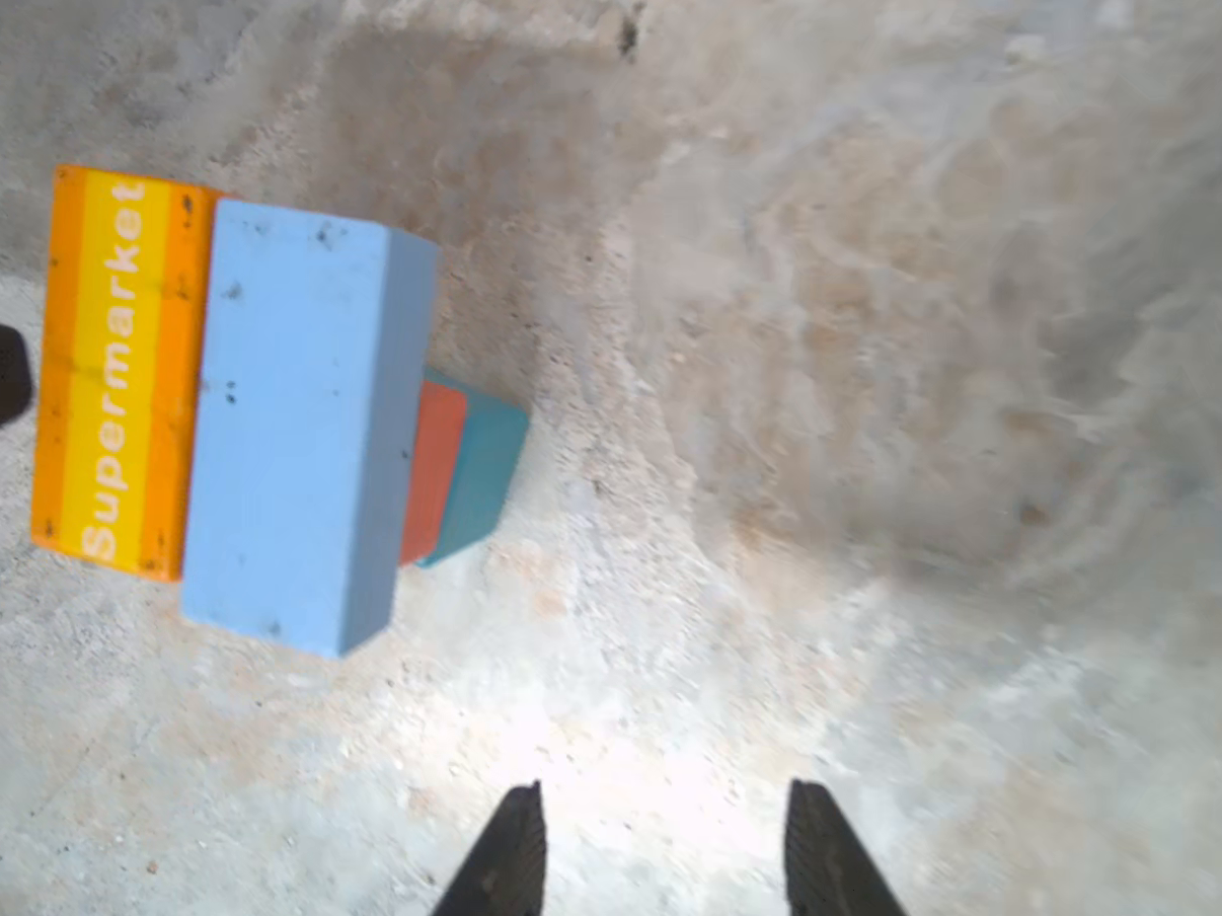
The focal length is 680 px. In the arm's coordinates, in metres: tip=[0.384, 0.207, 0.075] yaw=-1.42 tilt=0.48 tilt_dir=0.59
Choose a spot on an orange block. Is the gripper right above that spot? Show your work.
Orange block: at (423, 538)
Going straight down, the gripper lands at: (711, 669)
Error right in the picture ≈ -0.049 m
Error up in the picture ≈ 0.032 m
Picture right, in the arm's axes = (cos(yaw), sin(yaw)) = (cos(-1.42), sin(-1.42)) = (0.150, -0.989)
Picture up, in the arm's axes = (-sin(yaw), cos(yaw)) = (0.989, 0.150)
Move = error right * picture right + error up * picture up = -0.049 * (0.150, -0.989) + 0.032 * (0.989, 0.150) = (0.024, 0.053) m
Goal = tip + move = (0.384, 0.207) + (0.024, 0.053) = (0.408, 0.260) m
Distance to move = sqrt(0.024^2 + 0.053^2) = 0.058 m
Lined up (within 0.02 m)? 0.058 >= 0.02, so no
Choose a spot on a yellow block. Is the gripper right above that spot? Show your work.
Yellow block: at (132, 226)
Going straight down, the gripper lands at: (711, 669)
Error right in the picture ≈ -0.080 m
Error up in the picture ≈ 0.080 m
Picture right, in the arm's axes = (cos(yaw), sin(yaw)) = (cos(-1.42), sin(-1.42)) = (0.150, -0.989)
Picture up, in the arm's axes = (-sin(yaw), cos(yaw)) = (0.989, 0.150)
Move = error right * picture right + error up * picture up = -0.080 * (0.150, -0.989) + 0.080 * (0.989, 0.150) = (0.067, 0.091) m
Goal = tip + move = (0.384, 0.207) + (0.067, 0.091) = (0.451, 0.298) m
Distance to move = sqrt(0.067^2 + 0.091^2) = 0.113 m
Lined up (within 0.02 m)? 0.113 >= 0.02, so no
